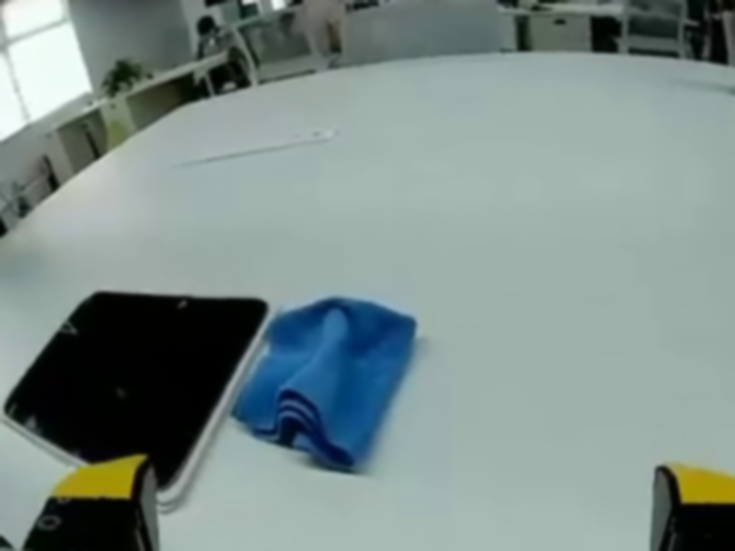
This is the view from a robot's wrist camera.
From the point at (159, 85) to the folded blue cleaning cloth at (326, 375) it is 4693 millimetres.
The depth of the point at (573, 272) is 269 millimetres.
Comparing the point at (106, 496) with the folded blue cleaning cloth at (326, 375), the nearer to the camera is the point at (106, 496).
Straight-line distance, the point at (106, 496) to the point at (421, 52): 1243 millimetres.
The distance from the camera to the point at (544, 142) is 443 millimetres.
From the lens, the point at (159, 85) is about 3842 millimetres away.
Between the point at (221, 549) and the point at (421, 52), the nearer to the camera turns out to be the point at (221, 549).
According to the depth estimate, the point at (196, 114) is 971 millimetres from the camera.
